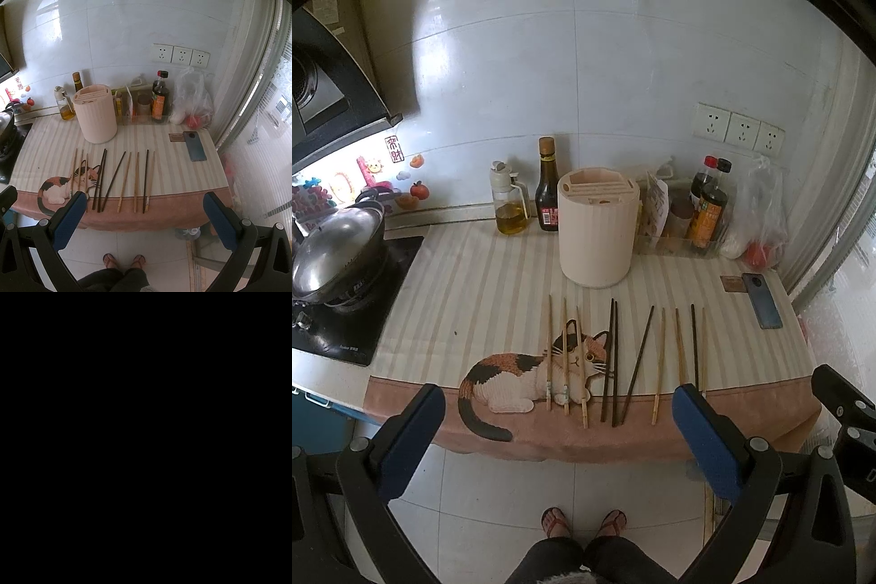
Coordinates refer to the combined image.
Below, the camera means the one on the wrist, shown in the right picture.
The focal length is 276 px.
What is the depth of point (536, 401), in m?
0.409
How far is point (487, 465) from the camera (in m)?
0.967
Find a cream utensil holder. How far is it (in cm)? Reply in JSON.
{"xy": [595, 234], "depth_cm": 42.0}
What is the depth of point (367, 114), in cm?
34.5
